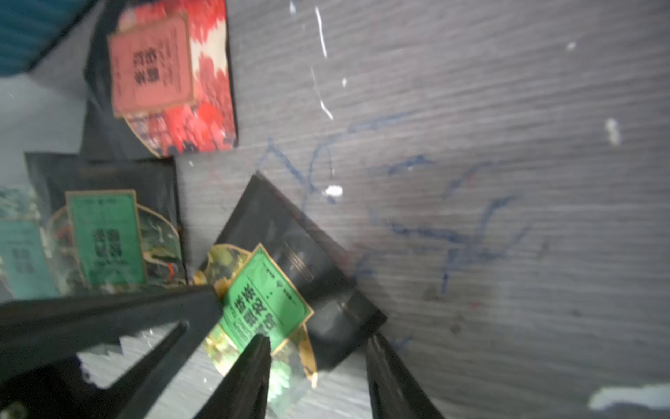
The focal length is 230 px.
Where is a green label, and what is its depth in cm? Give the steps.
Pixel: (266, 309)
Opposite edges: (235, 278), (284, 341)
Size in pixels = sqrt((284 - 235)^2 + (341 - 278)^2) = 80 px
Physical size: about 3.5 cm
Distance = focal length * physical size / size in pixels = 230 * 3.5 / 80 = 10.1 cm
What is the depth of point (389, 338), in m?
0.094
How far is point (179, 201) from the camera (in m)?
0.129
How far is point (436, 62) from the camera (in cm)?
7.5
